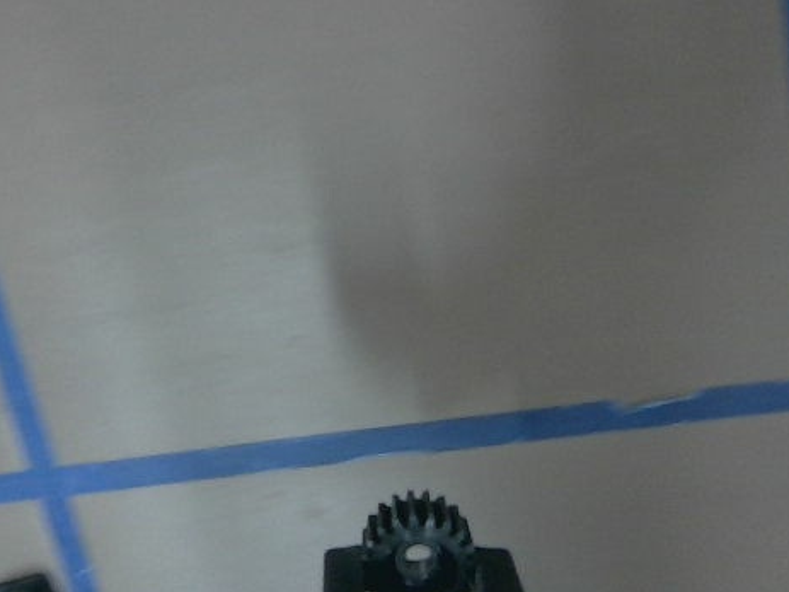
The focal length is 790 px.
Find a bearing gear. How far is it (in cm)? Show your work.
Pixel: (416, 541)
Endpoints: (363, 554), (474, 554)
Apparent size = 474 - 363 = 111 px
Real size: about 2.2 cm
Distance from the camera = focal length * real size / apparent size = 790 * 2.2 / 111 = 15.7 cm
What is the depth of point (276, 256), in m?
0.23
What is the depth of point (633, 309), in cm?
22.2
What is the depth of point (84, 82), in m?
0.22
